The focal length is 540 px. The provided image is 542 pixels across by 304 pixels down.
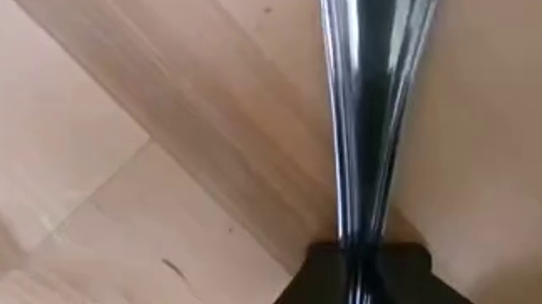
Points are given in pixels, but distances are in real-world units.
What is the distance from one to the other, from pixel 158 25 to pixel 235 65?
0.039ft

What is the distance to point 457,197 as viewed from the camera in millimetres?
82

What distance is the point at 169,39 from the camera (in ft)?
0.259

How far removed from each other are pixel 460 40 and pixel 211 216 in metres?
0.047

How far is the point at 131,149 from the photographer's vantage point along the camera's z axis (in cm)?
8.5

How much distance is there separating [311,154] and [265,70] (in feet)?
0.047

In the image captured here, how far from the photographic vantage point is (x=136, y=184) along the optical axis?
0.088 m

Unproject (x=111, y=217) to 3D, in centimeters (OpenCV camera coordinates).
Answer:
(-2.6, 1.1, 9.0)

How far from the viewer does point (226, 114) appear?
0.268ft

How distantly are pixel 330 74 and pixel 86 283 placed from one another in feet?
0.182

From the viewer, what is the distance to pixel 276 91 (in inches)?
3.12

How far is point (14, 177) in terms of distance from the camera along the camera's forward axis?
8.8cm

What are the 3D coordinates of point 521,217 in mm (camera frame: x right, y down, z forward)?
(40, 10, 83)

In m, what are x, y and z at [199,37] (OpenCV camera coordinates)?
(-0.010, -0.016, 0.079)

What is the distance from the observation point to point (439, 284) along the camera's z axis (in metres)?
0.080

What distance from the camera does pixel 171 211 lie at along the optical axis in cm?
8.9

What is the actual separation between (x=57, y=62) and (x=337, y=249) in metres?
0.052

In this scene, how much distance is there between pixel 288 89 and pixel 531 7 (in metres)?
0.035
